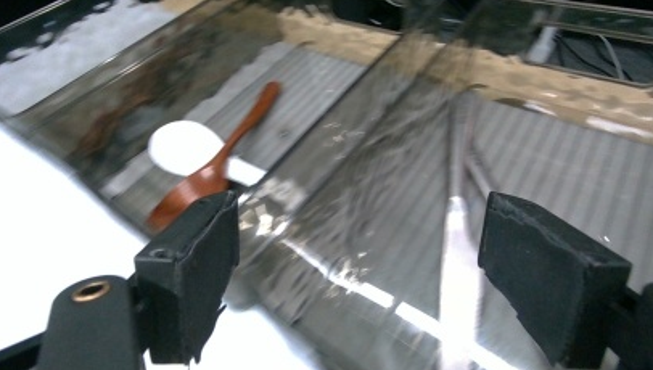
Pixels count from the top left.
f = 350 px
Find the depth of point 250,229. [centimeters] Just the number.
16.0

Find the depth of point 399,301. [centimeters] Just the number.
19.3

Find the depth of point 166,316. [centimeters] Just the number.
6.4

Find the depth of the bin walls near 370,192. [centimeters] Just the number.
20.6

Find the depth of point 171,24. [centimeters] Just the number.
27.6

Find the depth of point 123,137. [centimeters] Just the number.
27.5

